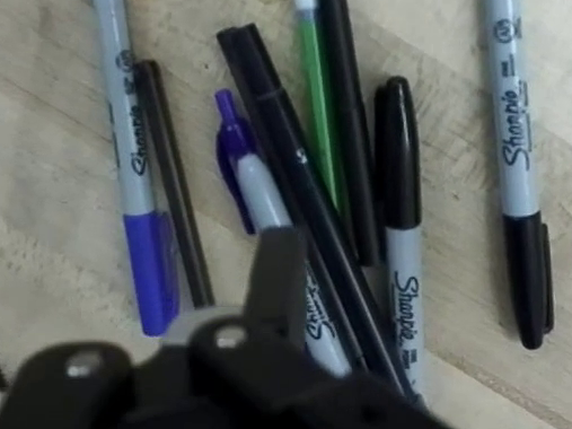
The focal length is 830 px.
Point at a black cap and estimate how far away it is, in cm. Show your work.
Pixel: (397, 138)
Edges: (394, 77), (400, 228)
Size in pixels = √((400 − 394)² + (228 − 77)²) = 151 px
Actual size ≈ 5.0 cm
Depth = focal length × actual size / size in pixels = 830 × 5.0 / 151 = 27.5 cm
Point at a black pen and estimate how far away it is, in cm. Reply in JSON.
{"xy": [147, 70], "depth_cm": 27.9}
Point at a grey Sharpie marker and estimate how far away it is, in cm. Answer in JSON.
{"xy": [528, 242], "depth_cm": 27.1}
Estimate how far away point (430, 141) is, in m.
0.278
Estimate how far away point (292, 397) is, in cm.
9.4
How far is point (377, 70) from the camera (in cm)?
27.3
